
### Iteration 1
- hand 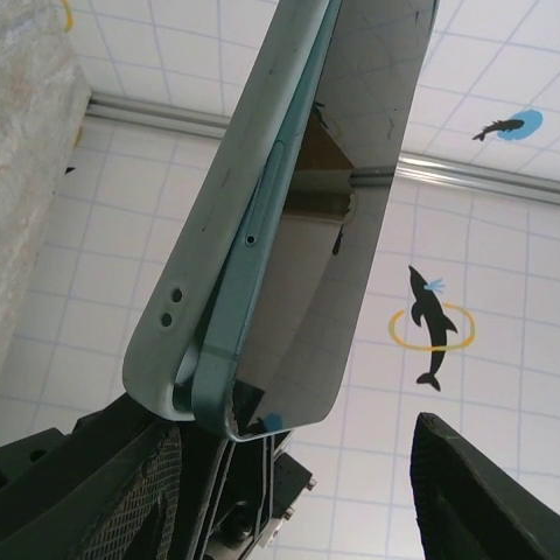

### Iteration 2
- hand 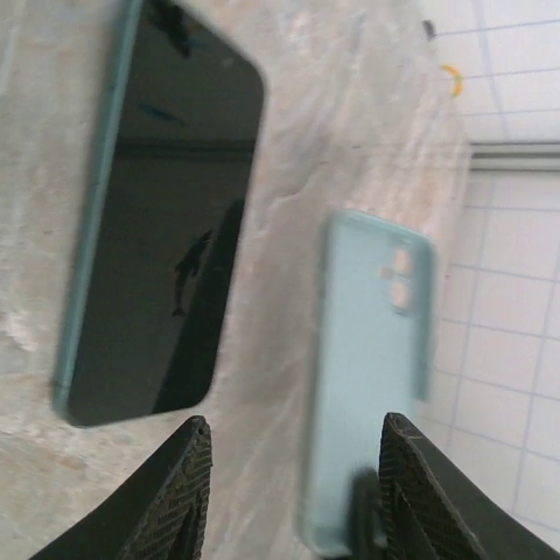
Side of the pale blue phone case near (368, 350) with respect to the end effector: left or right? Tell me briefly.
For the pale blue phone case near (368, 350), it's right.
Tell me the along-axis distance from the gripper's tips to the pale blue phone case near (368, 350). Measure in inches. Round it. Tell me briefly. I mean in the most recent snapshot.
5 inches in the pointing direction.
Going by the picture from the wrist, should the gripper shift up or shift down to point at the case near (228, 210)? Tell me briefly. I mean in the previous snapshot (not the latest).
The answer is up.
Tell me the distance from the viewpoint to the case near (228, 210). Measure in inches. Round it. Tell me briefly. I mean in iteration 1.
I'd estimate 3 inches.
